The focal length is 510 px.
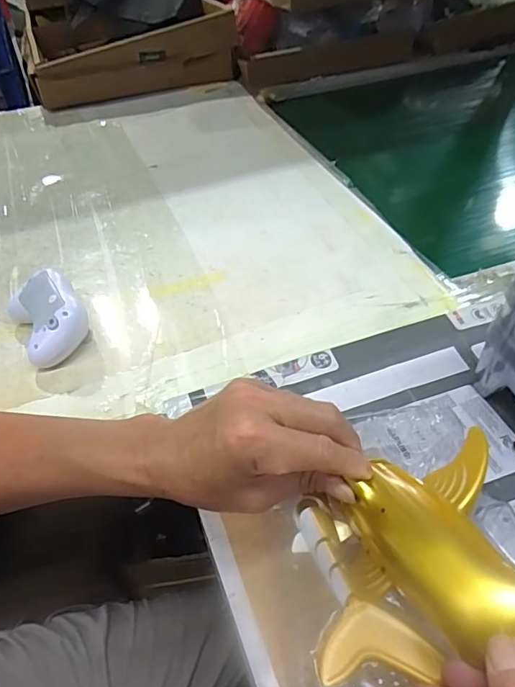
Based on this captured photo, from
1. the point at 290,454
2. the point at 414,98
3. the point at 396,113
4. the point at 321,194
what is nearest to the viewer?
the point at 290,454

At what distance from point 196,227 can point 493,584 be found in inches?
21.48

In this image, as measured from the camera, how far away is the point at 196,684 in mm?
501

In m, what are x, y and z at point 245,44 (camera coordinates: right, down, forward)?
(-0.026, -0.619, 1.086)

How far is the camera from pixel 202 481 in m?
0.303

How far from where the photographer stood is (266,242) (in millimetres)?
645

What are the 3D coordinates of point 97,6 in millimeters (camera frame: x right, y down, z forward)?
(-362, -757, 1172)

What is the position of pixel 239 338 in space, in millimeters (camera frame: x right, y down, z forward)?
(-18, -4, 517)

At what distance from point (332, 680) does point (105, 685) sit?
0.311 metres

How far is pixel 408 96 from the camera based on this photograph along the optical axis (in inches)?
44.56

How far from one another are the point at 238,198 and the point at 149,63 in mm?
454

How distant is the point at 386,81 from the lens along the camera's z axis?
1.082 metres

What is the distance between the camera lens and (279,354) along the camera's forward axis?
0.501 meters

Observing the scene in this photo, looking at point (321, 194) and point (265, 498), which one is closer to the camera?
point (265, 498)

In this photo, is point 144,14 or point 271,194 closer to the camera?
point 271,194

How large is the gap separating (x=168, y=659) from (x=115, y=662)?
5.4 centimetres

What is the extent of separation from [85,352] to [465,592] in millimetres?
404

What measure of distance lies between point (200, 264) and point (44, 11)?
100.6 cm

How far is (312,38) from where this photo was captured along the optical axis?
3.443 feet

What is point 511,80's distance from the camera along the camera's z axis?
1094 millimetres

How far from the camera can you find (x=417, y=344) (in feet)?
1.647

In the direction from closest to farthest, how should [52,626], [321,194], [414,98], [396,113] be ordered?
[52,626], [321,194], [396,113], [414,98]

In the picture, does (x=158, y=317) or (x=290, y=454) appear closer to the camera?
(x=290, y=454)
